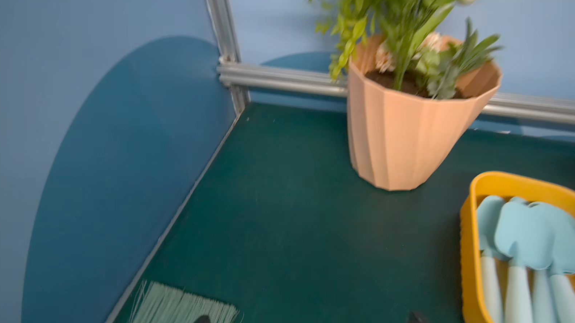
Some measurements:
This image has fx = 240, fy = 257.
Prompt: Determine the left-right offset of the yellow box at (469,283) from the fingertips.
Response: right: 184 millimetres

Prompt: what sideways move puts the gripper in line with the peach pot at (399,140)?
Response: right: 117 millimetres

Prompt: My fingers need to get to the rail at (286,77). Left or right, up or down, forward or back, by how much each?
Response: left: 48 millimetres, up: 29 millimetres, forward: 443 millimetres

Prompt: How far forward, along the gripper's axis, is the blue shovels at (530,234) from the tips of the jaws?
Response: 188 millimetres

Prompt: side-to-side offset of the mint brush at (169,312) from fingertips
Response: left: 171 millimetres

Prompt: How far should I advance the hand so its fingertips are level with the mint brush at (169,312)?
Response: 129 millimetres

Prompt: what's the forward distance to the yellow box at (469,283) from the fingertips along the gripper's axis
Response: 133 millimetres

Prompt: How far is the blue shovels at (530,234) laterally from where the fingertips are?
Response: right: 290 millimetres

